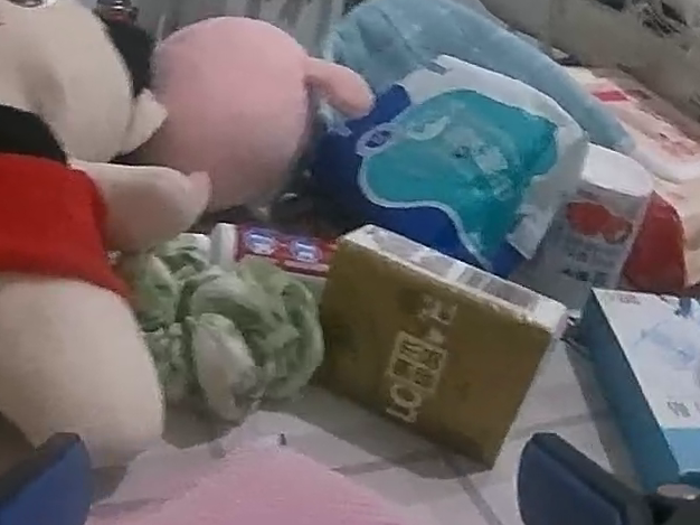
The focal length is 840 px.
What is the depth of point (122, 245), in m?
0.251
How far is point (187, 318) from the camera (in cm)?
25.6
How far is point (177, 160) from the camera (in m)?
0.323
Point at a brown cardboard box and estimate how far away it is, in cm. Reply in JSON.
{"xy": [431, 339], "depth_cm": 25.4}
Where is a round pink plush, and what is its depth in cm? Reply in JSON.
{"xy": [232, 82], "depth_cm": 32.8}
